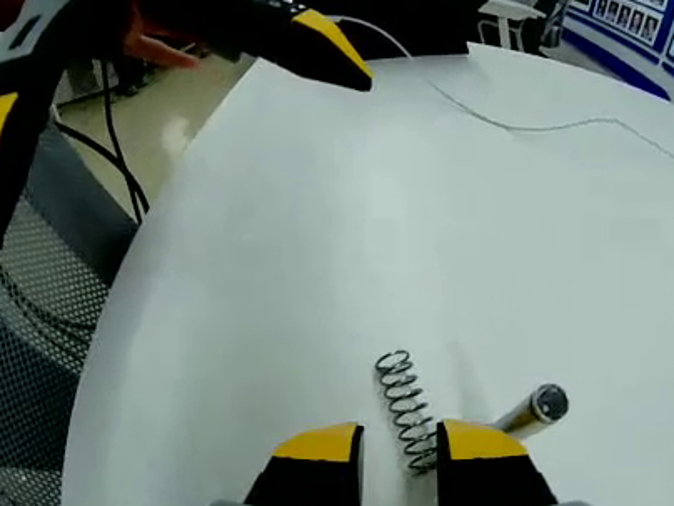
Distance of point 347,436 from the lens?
9.6 centimeters
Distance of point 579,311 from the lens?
15.9 centimeters
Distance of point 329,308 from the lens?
16.9 centimeters
